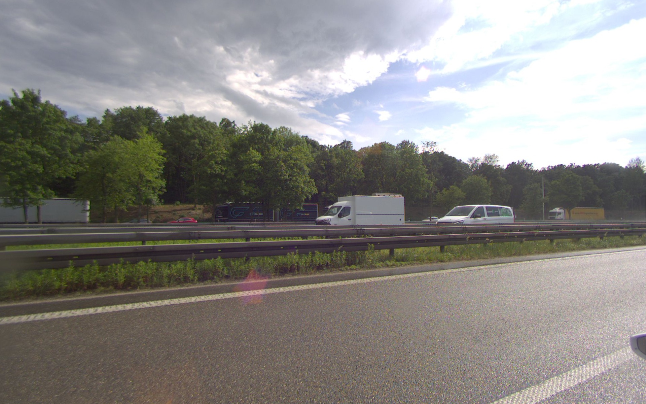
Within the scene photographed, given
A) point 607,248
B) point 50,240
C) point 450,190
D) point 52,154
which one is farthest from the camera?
point 450,190

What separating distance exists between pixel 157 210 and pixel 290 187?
36.9m

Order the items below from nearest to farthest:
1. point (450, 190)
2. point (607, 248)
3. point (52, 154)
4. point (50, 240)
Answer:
point (50, 240)
point (607, 248)
point (52, 154)
point (450, 190)

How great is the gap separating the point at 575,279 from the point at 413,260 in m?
3.41

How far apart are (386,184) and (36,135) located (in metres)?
40.3

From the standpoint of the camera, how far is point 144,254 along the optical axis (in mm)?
5964

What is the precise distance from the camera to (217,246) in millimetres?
6573

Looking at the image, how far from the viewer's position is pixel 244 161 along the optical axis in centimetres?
3752

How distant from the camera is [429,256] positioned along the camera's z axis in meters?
9.01

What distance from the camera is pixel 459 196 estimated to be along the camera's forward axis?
192ft

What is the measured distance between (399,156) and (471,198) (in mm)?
17802

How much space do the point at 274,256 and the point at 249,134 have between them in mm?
33951

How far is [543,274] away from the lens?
7397 millimetres

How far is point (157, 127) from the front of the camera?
67.2 meters

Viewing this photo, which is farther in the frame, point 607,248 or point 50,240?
point 607,248

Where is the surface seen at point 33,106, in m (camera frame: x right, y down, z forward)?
(-25.14, -8.14, 28.53)

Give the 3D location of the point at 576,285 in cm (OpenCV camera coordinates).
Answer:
(466, 144, 614)

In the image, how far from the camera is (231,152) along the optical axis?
4028 centimetres

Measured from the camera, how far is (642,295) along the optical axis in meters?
5.79

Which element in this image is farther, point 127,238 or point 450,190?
point 450,190

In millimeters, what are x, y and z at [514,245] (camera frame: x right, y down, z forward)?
(6231, 1283, 10890)

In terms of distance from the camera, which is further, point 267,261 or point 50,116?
point 50,116

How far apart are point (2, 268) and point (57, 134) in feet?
106
